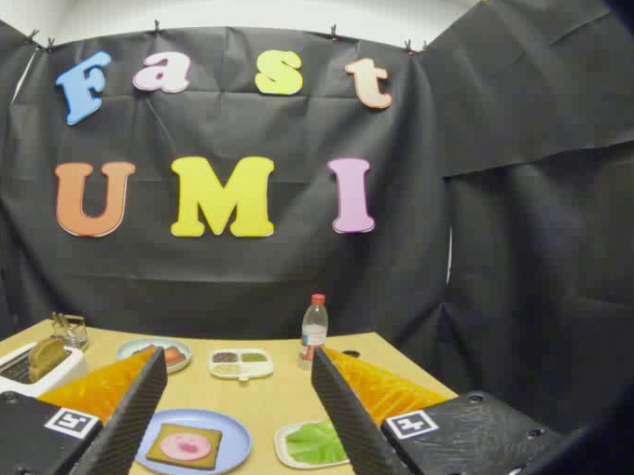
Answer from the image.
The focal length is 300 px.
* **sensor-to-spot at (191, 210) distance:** 0.950 m.
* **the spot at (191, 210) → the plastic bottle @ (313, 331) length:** 0.610 m.
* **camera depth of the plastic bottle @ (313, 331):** 0.693 m.
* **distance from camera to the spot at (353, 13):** 1.066 m.
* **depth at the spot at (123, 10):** 0.786 m.
